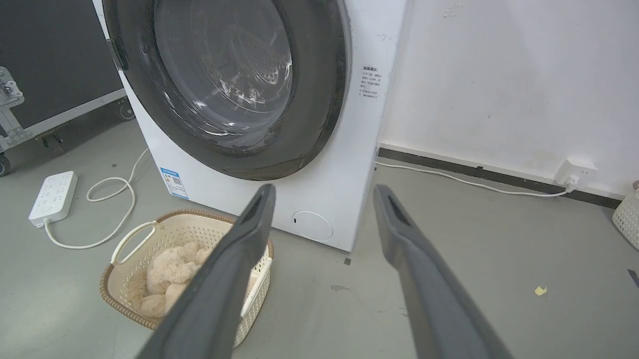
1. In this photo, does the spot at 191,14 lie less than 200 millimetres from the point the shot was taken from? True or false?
False.
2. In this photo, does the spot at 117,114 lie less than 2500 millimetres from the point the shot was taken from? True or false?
True.
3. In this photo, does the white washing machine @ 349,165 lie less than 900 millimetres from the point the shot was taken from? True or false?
True.
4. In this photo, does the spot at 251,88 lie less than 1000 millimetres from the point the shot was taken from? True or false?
True.
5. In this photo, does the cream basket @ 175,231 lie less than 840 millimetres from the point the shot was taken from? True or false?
True.
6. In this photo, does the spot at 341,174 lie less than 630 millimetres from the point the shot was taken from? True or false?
True.
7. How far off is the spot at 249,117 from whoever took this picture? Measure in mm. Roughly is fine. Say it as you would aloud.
Five hundred fifty-one millimetres.
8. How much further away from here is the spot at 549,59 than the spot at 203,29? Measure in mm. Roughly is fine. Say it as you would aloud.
One hundred eighty-five millimetres.
